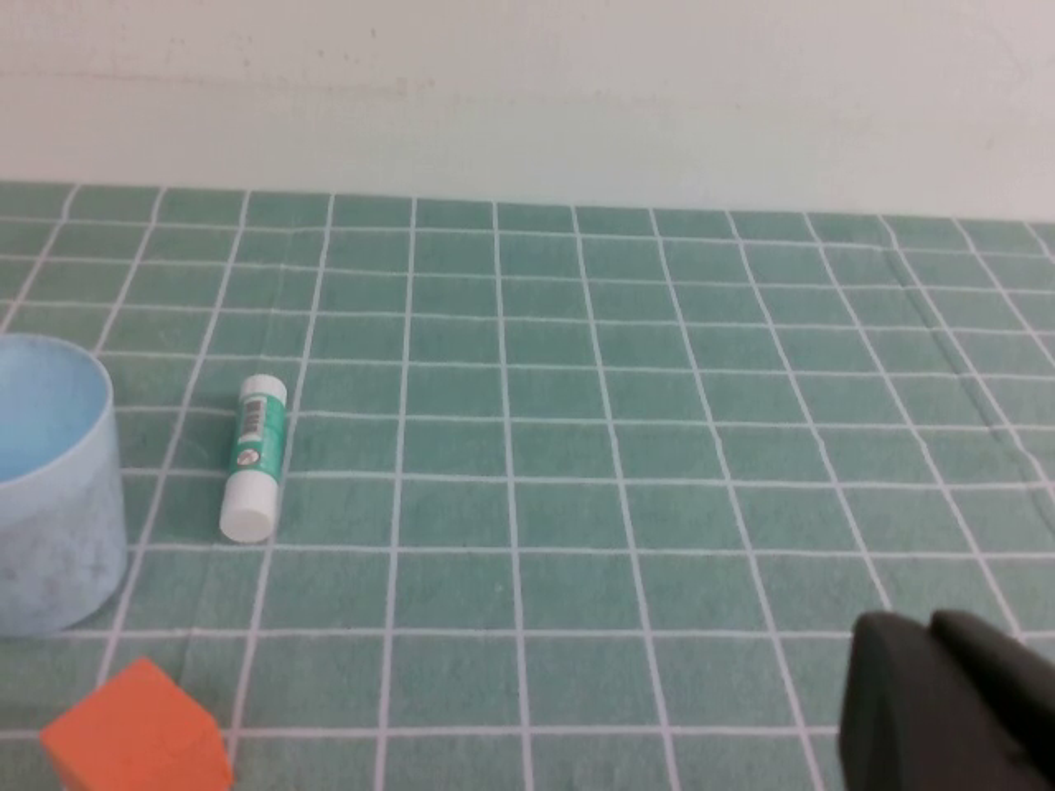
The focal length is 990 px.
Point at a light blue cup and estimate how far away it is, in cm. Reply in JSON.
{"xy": [50, 496], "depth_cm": 30.6}
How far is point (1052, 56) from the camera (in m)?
0.579
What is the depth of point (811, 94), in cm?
58.5
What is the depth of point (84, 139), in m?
0.577
